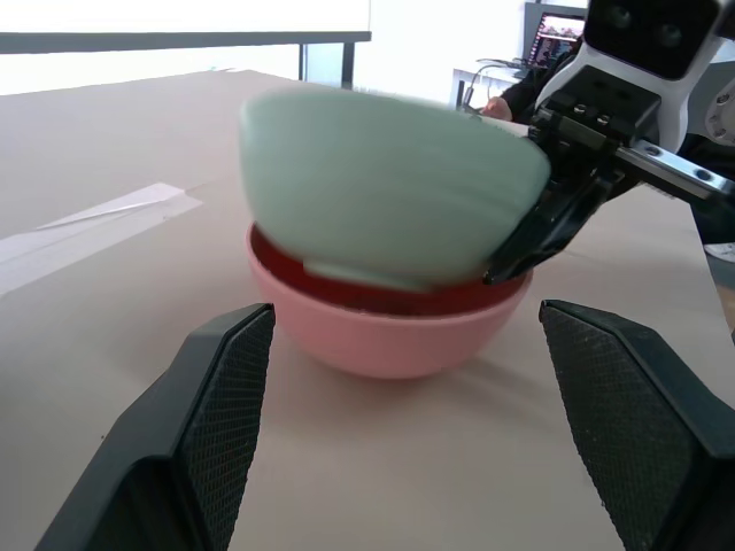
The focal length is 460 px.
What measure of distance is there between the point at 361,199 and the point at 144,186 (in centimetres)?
32.2

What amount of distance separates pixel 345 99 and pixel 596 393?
0.385ft

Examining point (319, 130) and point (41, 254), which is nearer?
point (319, 130)

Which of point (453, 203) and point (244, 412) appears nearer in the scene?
point (244, 412)

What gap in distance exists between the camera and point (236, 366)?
0.250 feet

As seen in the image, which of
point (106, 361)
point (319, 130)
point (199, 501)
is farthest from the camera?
point (106, 361)

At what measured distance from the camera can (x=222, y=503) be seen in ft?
0.225

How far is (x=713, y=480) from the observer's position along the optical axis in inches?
2.24

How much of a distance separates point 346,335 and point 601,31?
16.4 centimetres

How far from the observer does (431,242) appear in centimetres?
16.8

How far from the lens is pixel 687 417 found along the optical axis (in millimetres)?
60

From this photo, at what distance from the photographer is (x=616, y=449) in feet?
0.238

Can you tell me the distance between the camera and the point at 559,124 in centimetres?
18.6

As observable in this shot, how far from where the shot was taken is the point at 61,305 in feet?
0.858

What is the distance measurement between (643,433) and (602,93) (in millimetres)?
166

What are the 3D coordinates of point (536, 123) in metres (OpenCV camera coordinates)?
(0.073, -0.067, 0.195)

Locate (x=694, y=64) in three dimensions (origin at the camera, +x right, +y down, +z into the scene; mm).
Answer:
(128, -84, 175)

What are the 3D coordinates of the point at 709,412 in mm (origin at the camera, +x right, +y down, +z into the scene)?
(46, 18, 60)

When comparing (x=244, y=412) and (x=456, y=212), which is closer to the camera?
(x=244, y=412)

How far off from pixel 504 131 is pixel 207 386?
13.2 centimetres

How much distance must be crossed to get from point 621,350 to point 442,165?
0.315 ft

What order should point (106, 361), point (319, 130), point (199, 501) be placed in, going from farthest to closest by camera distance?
point (106, 361) → point (319, 130) → point (199, 501)

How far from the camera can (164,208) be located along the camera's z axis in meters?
0.375
